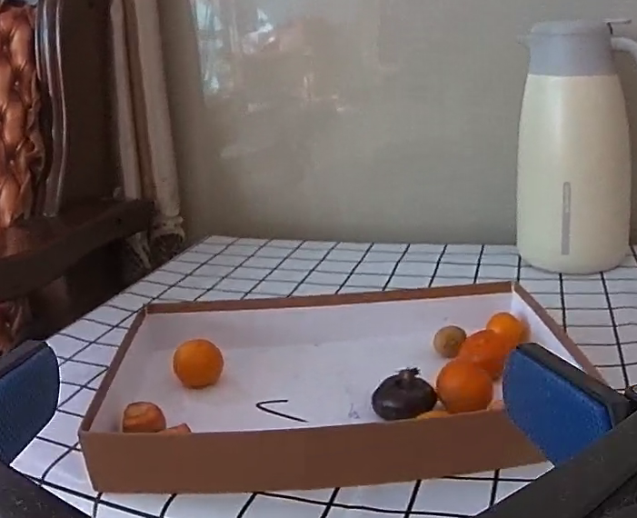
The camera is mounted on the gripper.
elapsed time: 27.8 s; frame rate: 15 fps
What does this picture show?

A shallow box holding oranges and other produce sits on a checked tablecloth, with a cream and grey jug behind it and blue gripper pads at the edges.

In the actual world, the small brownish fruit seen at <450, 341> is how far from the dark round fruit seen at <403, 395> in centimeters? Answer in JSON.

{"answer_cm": 10.2}

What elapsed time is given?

27.8 s

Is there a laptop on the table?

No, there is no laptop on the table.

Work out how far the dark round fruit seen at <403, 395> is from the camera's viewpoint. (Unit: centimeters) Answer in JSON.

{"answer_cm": 46.4}

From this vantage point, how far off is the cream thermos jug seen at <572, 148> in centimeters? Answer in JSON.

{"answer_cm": 67.7}

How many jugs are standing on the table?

One jug

